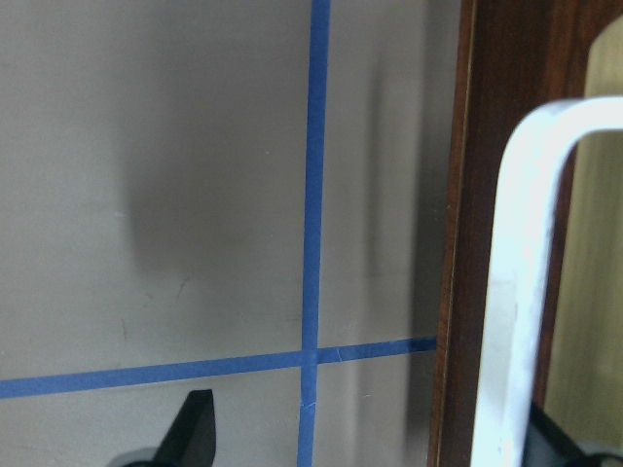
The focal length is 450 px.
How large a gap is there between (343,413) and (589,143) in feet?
0.694

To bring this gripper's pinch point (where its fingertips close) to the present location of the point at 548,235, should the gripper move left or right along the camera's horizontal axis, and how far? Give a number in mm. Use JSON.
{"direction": "right", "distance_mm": 54}

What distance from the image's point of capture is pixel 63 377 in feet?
0.758

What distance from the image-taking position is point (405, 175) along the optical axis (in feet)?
0.862

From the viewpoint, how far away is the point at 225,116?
0.227 metres

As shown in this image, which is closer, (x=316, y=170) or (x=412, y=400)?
(x=316, y=170)

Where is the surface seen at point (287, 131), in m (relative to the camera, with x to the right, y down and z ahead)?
(-0.014, -0.054, 0.237)

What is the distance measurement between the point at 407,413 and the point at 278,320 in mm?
116

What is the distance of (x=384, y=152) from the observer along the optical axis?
0.256 m

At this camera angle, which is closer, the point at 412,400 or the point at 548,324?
the point at 548,324

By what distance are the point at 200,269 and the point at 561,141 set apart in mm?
178

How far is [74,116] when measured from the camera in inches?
8.16

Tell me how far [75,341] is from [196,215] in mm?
88

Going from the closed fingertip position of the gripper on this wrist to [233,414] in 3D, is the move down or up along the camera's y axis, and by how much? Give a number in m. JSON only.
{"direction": "down", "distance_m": 0.048}

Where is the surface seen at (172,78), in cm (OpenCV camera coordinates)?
(-6.8, -7.5, 21.6)

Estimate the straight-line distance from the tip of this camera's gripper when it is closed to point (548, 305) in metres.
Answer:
0.083

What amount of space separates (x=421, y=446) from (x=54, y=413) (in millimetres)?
228

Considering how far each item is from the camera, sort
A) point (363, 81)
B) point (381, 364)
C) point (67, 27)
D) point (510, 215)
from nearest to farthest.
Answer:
point (510, 215)
point (67, 27)
point (363, 81)
point (381, 364)

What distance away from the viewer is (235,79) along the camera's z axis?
224 millimetres

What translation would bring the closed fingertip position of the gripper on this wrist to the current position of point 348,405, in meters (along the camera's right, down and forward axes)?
(0.009, 0.050, 0.126)

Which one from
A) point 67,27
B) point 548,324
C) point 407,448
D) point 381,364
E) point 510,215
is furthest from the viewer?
point 407,448

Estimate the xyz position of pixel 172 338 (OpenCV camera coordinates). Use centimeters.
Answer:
(-7.6, 5.5, 24.3)

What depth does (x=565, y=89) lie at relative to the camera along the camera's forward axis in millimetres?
189

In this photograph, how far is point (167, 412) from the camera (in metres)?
0.252

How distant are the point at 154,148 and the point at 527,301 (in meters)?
0.177

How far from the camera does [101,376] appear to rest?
23.7cm

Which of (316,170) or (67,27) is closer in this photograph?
(67,27)
